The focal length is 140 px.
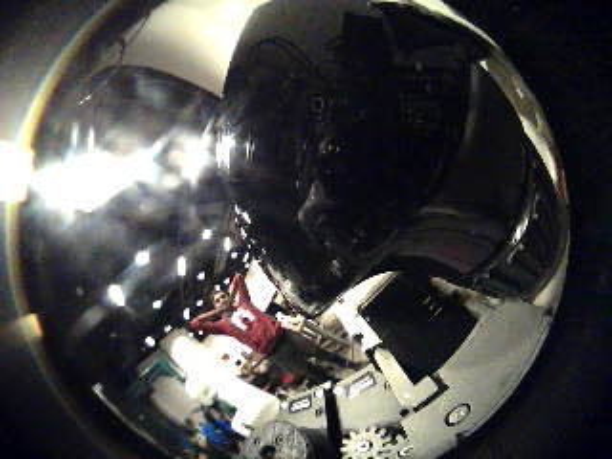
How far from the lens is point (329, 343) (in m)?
2.019

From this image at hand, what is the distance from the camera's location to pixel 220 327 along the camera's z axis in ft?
3.065

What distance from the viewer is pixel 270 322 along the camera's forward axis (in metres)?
1.118

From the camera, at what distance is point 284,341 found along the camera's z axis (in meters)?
1.047

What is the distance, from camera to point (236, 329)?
0.941 metres

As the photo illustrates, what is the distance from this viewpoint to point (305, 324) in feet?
5.027

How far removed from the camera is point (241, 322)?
1.021 meters

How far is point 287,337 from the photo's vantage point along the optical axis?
1.082 meters

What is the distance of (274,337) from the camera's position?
1000mm
